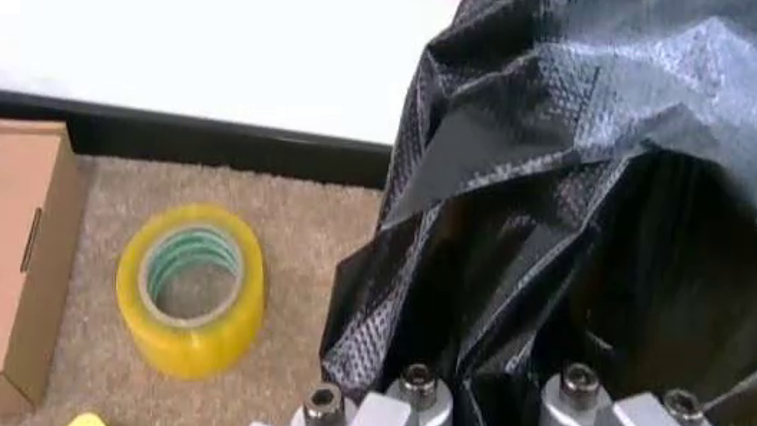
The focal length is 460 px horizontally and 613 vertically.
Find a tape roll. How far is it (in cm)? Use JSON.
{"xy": [192, 234], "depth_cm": 44.0}
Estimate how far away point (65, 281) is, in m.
0.427
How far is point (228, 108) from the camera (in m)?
0.476
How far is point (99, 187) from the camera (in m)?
0.481
